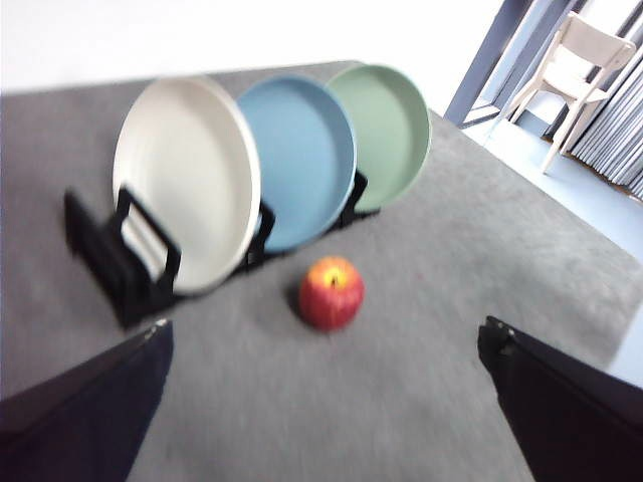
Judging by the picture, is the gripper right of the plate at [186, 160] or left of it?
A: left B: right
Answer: B: right
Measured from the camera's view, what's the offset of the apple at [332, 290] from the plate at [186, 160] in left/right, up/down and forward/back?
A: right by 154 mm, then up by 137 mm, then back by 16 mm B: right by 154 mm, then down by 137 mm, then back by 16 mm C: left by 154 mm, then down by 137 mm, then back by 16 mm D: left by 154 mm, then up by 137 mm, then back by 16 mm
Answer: B: right by 154 mm, then down by 137 mm, then back by 16 mm
